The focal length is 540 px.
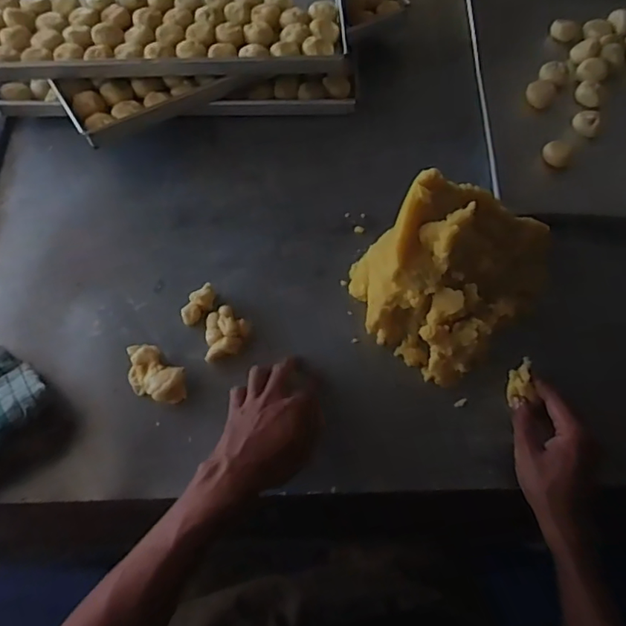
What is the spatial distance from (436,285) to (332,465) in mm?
211

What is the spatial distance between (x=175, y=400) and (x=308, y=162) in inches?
14.46

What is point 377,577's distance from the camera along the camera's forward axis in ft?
1.87

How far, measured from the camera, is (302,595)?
0.58 metres

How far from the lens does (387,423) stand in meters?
0.58

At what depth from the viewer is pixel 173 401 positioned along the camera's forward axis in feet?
1.88

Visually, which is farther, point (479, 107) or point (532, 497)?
point (479, 107)

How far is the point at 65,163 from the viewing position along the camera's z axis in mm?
712

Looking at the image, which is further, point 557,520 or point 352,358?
point 352,358

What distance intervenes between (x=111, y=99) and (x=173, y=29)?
129 millimetres

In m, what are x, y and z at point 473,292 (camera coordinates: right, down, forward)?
(0.166, -0.021, 0.561)

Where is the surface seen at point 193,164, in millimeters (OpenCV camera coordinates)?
(-162, -202, 739)

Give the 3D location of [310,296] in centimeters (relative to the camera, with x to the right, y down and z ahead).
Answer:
(-0.3, -2.0, 64.2)

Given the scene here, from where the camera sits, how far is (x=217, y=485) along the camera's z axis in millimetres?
440

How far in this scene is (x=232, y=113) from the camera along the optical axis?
2.494 feet

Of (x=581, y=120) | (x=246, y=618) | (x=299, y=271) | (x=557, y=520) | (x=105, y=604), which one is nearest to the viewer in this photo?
(x=105, y=604)

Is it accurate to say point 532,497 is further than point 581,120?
No

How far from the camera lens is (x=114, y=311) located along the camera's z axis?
63.1 centimetres

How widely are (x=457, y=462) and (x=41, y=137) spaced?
67.7 centimetres

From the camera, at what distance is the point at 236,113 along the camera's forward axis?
76.2cm

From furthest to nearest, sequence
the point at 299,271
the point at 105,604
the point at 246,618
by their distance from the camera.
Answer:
the point at 299,271
the point at 246,618
the point at 105,604

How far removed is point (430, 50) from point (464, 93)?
10.6cm

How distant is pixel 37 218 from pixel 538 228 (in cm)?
60.9
